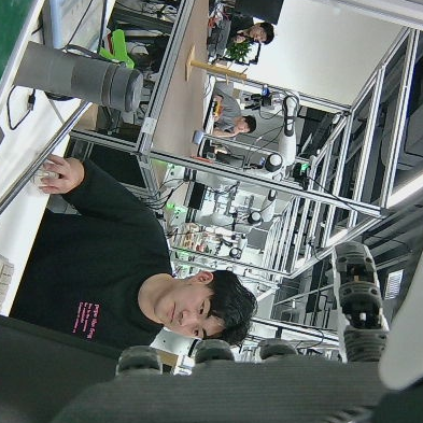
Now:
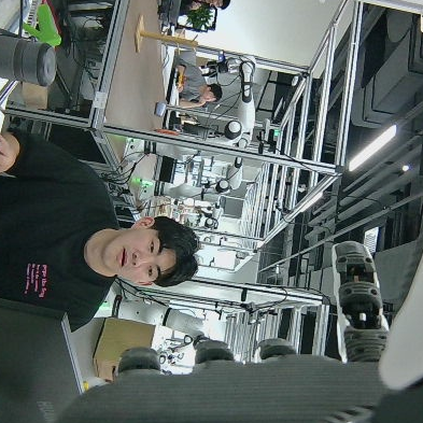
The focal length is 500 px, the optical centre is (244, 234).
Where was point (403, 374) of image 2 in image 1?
on the gripper
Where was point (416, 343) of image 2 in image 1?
on the gripper
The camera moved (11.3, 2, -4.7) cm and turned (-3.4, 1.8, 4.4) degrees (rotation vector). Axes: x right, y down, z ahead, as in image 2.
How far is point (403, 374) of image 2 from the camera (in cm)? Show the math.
Match in image 1: it moves with the camera, so can't triangulate
Depth by eye ≈ 11.3 cm
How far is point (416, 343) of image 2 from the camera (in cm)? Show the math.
Match in image 1: it moves with the camera, so can't triangulate
Depth by eye ≈ 11.3 cm
